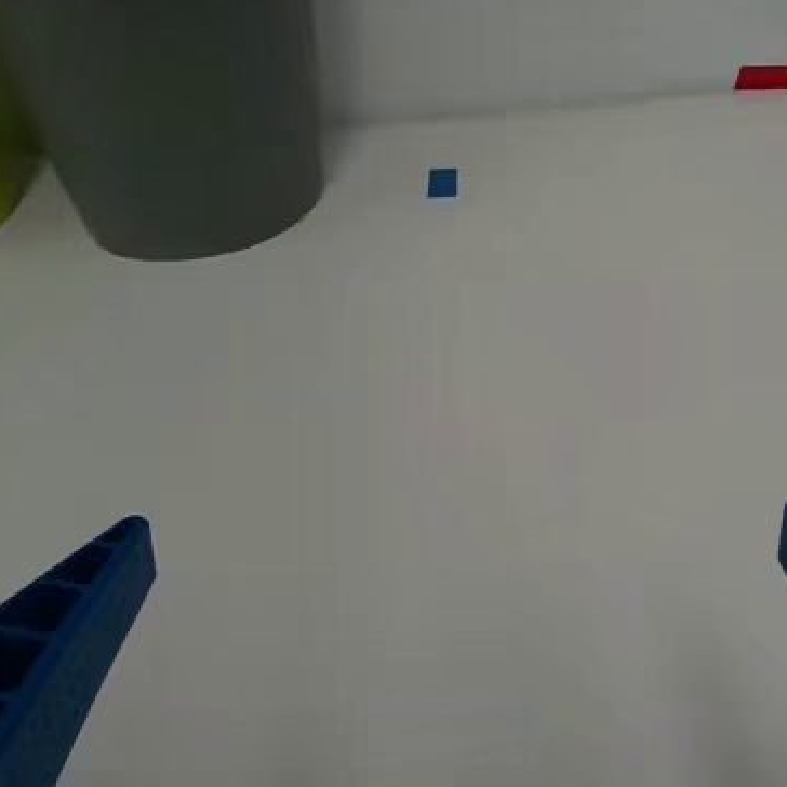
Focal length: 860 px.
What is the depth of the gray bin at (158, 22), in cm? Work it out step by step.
Real size ≈ 15.9 cm
Edges: (1, 40), (310, 22)
Apparent size = √((310 - 1)² + (40 - 22)²) = 310 px
Distance from the camera = focal length × real size / apparent size = 860 × 15.9 / 310 = 44.1 cm
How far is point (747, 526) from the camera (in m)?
0.32
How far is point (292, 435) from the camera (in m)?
0.37
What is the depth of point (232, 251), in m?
0.50
